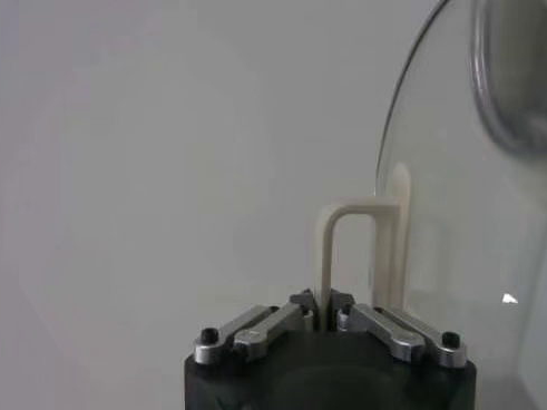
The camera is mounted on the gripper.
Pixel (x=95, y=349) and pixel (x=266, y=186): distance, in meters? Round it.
0.46 meters
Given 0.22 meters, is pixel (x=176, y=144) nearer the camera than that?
no
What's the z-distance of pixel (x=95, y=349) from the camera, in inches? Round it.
28 inches
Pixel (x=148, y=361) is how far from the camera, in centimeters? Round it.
70 centimeters
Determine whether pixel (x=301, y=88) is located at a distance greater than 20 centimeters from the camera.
yes
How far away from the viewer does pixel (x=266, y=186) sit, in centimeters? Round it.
56 centimeters
